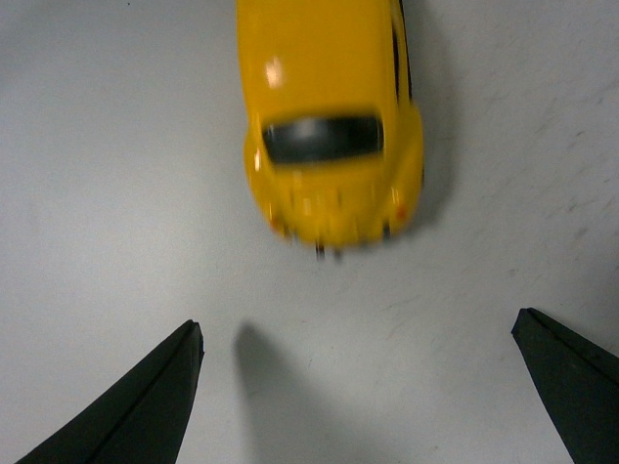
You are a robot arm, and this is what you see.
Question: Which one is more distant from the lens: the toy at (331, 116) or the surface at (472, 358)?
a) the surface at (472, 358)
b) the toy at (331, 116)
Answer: a

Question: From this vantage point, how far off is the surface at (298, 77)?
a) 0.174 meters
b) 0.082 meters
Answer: b

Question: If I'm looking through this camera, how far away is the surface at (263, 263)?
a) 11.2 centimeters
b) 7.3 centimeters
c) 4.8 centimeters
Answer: a

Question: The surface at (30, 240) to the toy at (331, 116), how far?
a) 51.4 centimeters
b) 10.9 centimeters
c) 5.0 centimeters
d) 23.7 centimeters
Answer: b

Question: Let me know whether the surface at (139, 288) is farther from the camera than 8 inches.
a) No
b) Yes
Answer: a

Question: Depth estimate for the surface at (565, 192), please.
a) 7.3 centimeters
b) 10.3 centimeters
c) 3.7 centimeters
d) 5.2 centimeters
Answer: b

